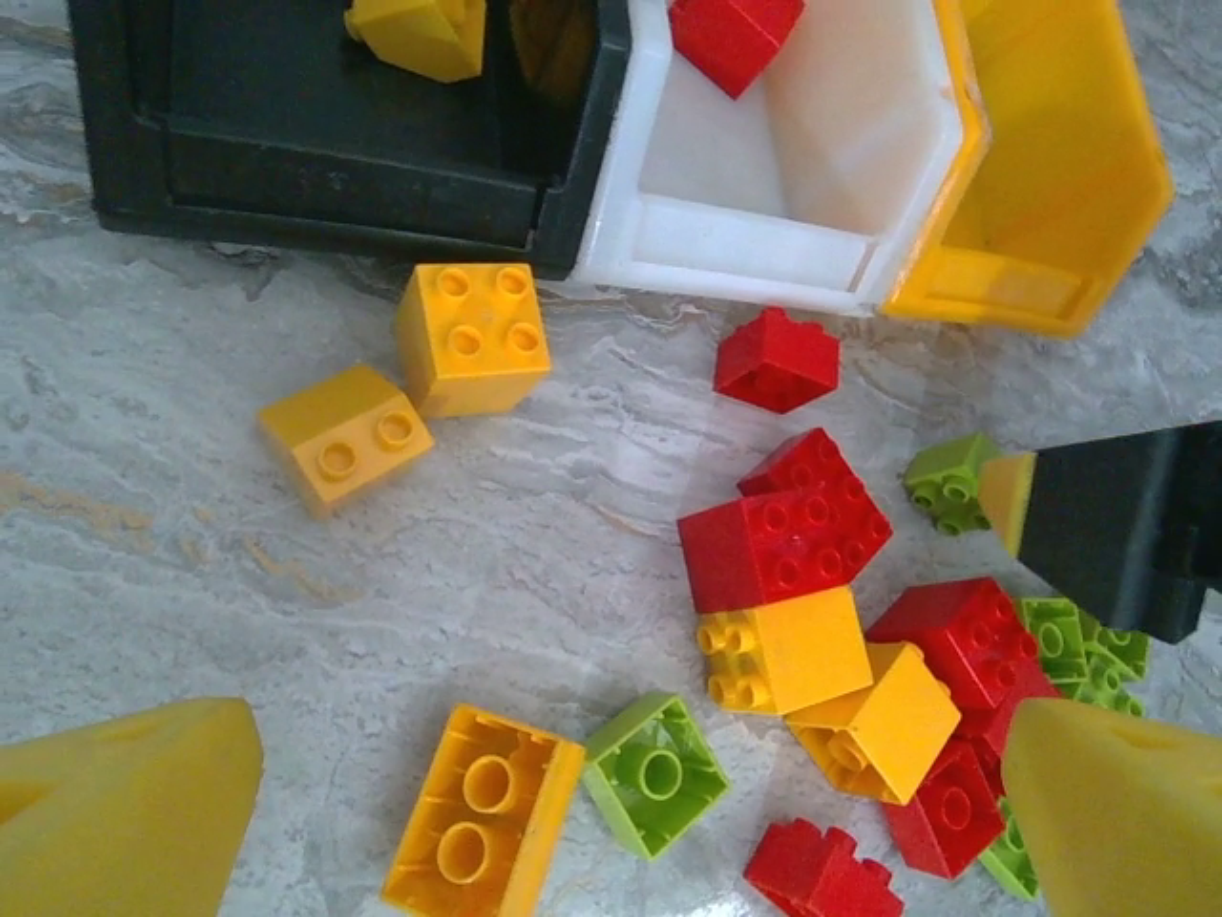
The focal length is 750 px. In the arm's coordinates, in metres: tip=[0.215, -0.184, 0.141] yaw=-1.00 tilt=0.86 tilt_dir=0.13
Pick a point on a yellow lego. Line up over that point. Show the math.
Yellow lego: at (482, 835)
Going straight down, the gripper lands at: (420, 718)
Gap right in the image ≈ 0.011 m
Gap up in the image ≈ -0.026 m
Image right, in the arm's axes = (cos(yaw), sin(yaw)) = (cos(-1.00), sin(-1.00)) = (0.540, -0.841)
Image up, in the arm's axes = (-sin(yaw), cos(yaw)) = (0.841, 0.540)
Move = gap right × image right + gap up × image up = 0.011 × (0.540, -0.841) + (-0.026) × (0.841, 0.540) = (-0.016, -0.023) m
Target = tip + move = (0.215, -0.184) + (-0.016, -0.023) = (0.199, -0.207) m
Length of the move = √((-0.016)² + (-0.023)²) = 0.028 m
Lined up before moving (within 0.02 m)? 0.028 ≥ 0.02, so no
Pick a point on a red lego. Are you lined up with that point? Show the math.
Red lego: at (778, 362)
Going straight down, the gripper lands at: (420, 718)
Gap right in the image ≈ 0.102 m
Gap up in the image ≈ 0.112 m
Image right, in the arm's axes = (cos(yaw), sin(yaw)) = (cos(-1.00), sin(-1.00)) = (0.540, -0.841)
Image up, in the arm's axes = (-sin(yaw), cos(yaw)) = (0.841, 0.540)
Move = gap right × image right + gap up × image up = 0.102 × (0.540, -0.841) + 0.112 × (0.841, 0.540) = (0.149, -0.025) m
Target = tip + move = (0.215, -0.184) + (0.149, -0.025) = (0.364, -0.209) m
Length of the move = √(0.149² + (-0.025)²) = 0.151 m
Lined up (within 0.02 m)? 0.151 ≥ 0.02, so no
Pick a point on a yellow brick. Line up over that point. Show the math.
Yellow brick: at (783, 658)
Going straight down, the gripper lands at: (420, 718)
Gap right in the image ≈ 0.098 m
Gap up in the image ≈ 0.016 m
Image right, in the arm's axes = (cos(yaw), sin(yaw)) = (cos(-1.00), sin(-1.00)) = (0.540, -0.841)
Image up, in the arm's axes = (-sin(yaw), cos(yaw)) = (0.841, 0.540)
Move = gap right × image right + gap up × image up = 0.098 × (0.540, -0.841) + 0.016 × (0.841, 0.540) = (0.066, -0.074) m
Target = tip + move = (0.215, -0.184) + (0.066, -0.074) = (0.281, -0.258) m
Length of the move = √(0.066² + (-0.074)²) = 0.099 m
Lined up before moving (within 0.02 m)? 0.099 ≥ 0.02, so no
